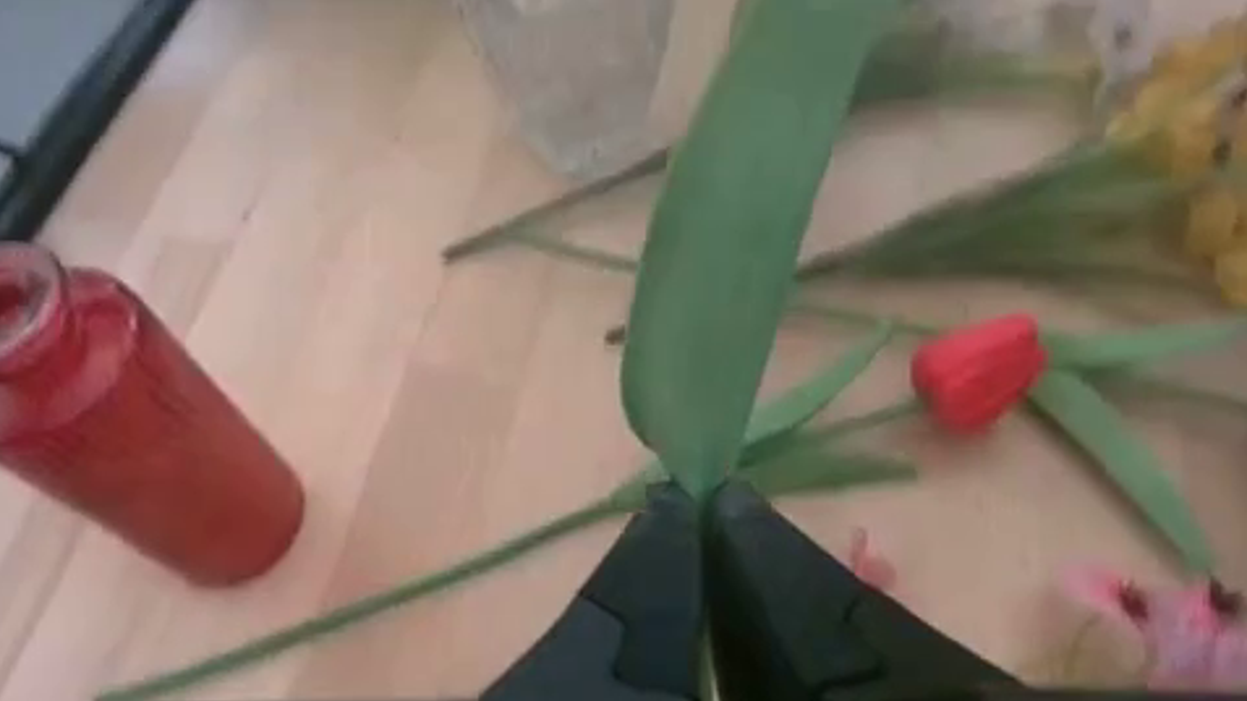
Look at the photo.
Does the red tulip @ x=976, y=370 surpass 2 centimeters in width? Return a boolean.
True
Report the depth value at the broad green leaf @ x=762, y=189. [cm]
10.7 centimeters.
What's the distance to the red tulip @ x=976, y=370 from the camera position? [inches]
10.8 inches.
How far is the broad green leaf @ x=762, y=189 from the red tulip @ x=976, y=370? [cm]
19.7 centimeters.
